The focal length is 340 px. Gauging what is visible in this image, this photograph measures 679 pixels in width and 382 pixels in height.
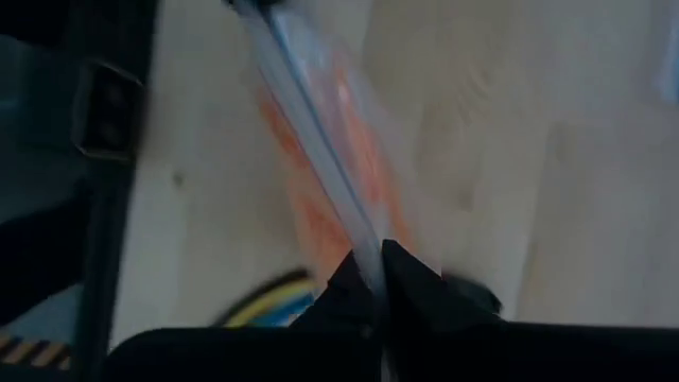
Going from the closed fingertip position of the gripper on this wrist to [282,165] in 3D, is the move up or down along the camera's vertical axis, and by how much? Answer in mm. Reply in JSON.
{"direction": "up", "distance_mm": 35}

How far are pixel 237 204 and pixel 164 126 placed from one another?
61mm

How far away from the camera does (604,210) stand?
8.96 inches

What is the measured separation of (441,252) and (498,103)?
0.331 ft

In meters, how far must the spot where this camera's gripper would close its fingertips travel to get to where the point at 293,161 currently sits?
0.11

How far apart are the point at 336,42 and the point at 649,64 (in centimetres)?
20.6

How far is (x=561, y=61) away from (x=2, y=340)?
15.03 inches

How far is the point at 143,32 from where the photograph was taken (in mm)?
195

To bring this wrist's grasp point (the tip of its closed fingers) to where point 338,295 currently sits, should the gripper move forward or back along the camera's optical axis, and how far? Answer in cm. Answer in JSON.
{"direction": "back", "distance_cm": 4.4}

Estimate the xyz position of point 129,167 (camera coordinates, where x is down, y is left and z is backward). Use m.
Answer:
(-0.014, 0.123, -0.199)

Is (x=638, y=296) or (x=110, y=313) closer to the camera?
(x=110, y=313)

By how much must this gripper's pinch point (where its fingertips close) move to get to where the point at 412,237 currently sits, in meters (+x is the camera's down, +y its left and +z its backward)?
(0.010, -0.035, -0.109)

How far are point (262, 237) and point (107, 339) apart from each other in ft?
0.37

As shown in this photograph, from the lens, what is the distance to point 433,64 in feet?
0.69

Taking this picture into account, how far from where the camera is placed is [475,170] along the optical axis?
21.8 cm

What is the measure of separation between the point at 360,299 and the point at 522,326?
0.111 ft

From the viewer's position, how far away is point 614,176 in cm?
22.7

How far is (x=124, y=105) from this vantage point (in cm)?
17.4

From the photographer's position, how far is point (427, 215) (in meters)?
0.22

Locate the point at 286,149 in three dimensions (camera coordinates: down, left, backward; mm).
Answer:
(-26, 32, -207)

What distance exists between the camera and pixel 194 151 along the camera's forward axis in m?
0.20

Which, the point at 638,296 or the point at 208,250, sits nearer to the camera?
the point at 208,250

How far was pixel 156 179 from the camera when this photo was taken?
20.2 centimetres

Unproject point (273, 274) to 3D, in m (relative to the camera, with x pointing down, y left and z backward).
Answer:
(0.051, 0.042, -0.212)

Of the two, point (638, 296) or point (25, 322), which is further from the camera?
point (638, 296)
